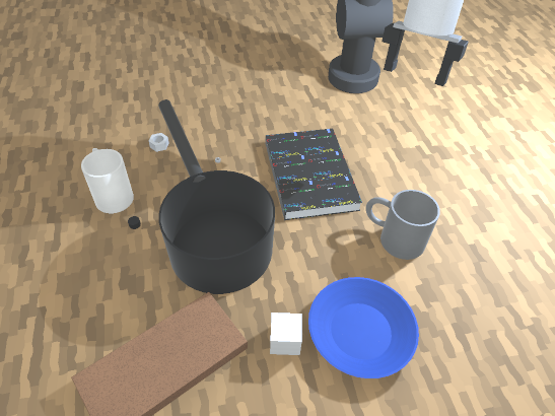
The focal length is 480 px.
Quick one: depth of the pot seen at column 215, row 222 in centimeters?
81.0 centimeters
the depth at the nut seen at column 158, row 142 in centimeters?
91.6 centimeters
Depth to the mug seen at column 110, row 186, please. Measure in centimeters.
77.5 centimeters
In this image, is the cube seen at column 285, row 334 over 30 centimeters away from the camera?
Yes
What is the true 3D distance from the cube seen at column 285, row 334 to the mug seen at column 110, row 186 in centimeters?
37.0 centimeters
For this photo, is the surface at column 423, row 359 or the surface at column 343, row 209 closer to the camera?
The surface at column 423, row 359
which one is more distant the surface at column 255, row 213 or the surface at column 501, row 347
The surface at column 255, row 213
